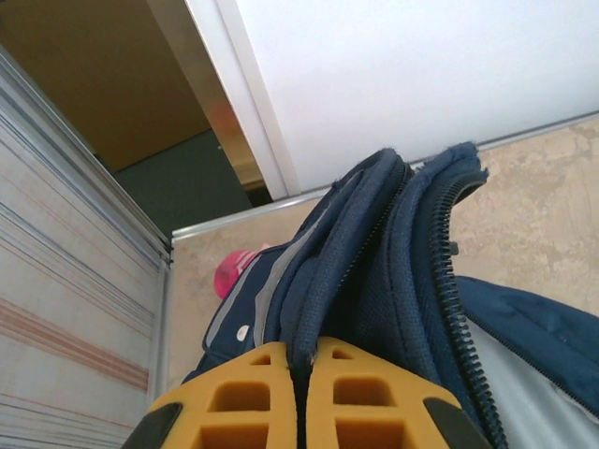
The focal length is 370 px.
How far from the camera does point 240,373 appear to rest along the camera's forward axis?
0.238 ft

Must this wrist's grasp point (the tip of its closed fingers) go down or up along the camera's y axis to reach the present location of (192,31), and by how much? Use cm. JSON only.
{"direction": "up", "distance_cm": 30.7}

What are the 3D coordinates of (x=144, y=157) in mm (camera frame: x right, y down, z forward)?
(-970, -427, 2335)

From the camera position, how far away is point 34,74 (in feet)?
6.03

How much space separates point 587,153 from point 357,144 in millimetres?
386

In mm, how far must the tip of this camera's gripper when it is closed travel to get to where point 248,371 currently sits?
23

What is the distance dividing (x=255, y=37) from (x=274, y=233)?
31.8cm

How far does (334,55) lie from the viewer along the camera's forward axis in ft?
1.86

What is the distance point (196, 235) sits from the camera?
2.322 feet

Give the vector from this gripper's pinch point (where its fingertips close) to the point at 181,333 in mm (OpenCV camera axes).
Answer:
(-187, 140, 494)

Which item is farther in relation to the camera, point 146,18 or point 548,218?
point 146,18

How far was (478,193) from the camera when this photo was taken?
2.016ft

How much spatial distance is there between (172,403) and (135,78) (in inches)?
87.29

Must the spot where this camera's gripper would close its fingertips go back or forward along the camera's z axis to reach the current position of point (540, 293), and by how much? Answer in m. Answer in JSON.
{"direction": "forward", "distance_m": 0.404}

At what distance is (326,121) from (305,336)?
615 millimetres

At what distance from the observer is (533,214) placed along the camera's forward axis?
569 mm

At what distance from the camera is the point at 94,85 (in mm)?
1937

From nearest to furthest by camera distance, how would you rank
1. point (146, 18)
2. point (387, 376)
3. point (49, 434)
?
point (387, 376), point (49, 434), point (146, 18)

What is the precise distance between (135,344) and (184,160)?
1804mm

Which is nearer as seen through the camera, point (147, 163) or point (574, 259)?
point (574, 259)

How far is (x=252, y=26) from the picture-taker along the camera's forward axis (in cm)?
51.8

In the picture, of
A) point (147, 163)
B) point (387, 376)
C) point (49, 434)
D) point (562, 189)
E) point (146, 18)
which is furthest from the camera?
point (147, 163)

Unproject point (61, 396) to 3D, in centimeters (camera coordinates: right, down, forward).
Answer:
(-29.9, 21.9, 46.2)

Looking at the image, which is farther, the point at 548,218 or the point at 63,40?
the point at 63,40

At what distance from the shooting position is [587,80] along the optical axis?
0.65 metres

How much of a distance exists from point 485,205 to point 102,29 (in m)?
1.91

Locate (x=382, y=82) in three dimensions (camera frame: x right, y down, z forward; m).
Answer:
(0.144, -0.237, 0.610)
